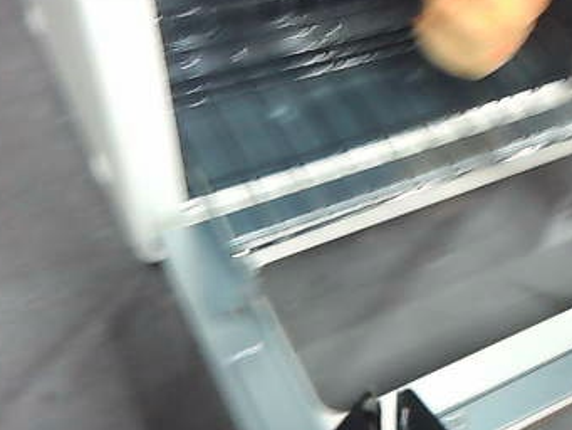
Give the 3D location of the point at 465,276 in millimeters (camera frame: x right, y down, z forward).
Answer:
(101, 35, 422)

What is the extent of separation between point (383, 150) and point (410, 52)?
0.08 meters

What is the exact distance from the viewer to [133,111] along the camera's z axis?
315mm

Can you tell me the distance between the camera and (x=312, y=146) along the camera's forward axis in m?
0.42

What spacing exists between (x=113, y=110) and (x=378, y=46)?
0.659 feet

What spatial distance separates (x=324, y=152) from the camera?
0.41 metres

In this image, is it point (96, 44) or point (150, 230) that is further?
point (150, 230)

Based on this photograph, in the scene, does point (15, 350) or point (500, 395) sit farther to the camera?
point (15, 350)

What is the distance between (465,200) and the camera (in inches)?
17.99

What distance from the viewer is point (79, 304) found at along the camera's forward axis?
16.18 inches

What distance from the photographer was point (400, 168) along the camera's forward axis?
42.8 cm

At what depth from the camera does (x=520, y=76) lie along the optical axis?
0.45 meters

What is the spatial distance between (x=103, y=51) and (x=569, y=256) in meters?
0.28

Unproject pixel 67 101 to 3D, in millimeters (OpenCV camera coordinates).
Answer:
(-134, -70, 500)

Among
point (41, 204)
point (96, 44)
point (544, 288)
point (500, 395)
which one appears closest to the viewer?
point (96, 44)

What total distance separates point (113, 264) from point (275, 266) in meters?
0.09

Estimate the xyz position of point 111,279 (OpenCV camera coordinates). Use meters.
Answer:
(-0.091, 0.034, 0.421)

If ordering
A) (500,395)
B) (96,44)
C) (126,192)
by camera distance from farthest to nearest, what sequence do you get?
(126,192) → (500,395) → (96,44)

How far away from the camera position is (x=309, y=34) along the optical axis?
44.8 centimetres

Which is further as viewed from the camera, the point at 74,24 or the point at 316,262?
the point at 316,262

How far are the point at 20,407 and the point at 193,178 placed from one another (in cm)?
13.3

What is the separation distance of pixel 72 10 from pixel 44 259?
183 mm

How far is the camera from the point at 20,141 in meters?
0.48
